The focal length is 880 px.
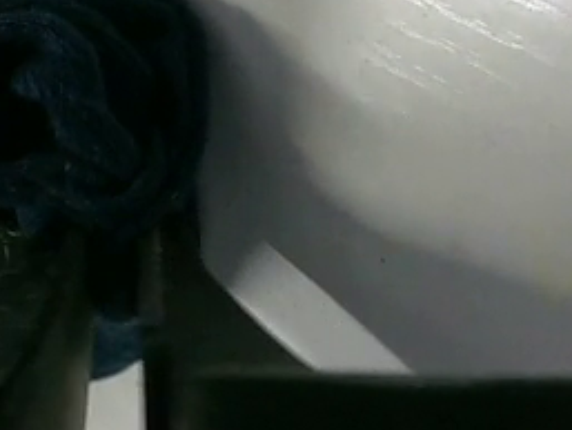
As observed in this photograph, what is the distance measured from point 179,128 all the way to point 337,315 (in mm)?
40

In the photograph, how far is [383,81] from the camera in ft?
0.397

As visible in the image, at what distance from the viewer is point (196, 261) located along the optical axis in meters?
0.113

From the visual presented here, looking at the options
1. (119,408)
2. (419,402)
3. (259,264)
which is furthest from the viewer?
(119,408)

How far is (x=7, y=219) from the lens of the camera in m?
0.163

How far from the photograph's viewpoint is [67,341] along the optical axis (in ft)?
0.344

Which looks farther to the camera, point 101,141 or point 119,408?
point 119,408

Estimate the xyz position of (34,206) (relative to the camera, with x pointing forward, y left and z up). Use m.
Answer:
(0.134, 0.039, 0.001)

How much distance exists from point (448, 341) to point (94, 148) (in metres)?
0.059

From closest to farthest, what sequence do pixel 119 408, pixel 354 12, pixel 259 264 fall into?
pixel 354 12
pixel 259 264
pixel 119 408

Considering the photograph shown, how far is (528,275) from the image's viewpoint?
0.392 feet

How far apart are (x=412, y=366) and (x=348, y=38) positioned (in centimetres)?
5.2

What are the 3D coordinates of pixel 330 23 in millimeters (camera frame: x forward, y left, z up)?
(123, -6, 27)

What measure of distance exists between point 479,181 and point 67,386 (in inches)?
2.29

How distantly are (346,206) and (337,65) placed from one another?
23 millimetres

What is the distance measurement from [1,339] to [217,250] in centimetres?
8.3

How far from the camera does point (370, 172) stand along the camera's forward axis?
0.426ft

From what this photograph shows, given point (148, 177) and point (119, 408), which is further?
point (119, 408)

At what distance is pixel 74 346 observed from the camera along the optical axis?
0.111 meters

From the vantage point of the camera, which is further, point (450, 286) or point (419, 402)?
point (450, 286)

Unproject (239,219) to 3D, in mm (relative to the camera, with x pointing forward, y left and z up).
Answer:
(156, 9, -1)

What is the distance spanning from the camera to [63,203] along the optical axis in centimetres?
13.1

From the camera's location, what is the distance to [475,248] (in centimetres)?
12.3
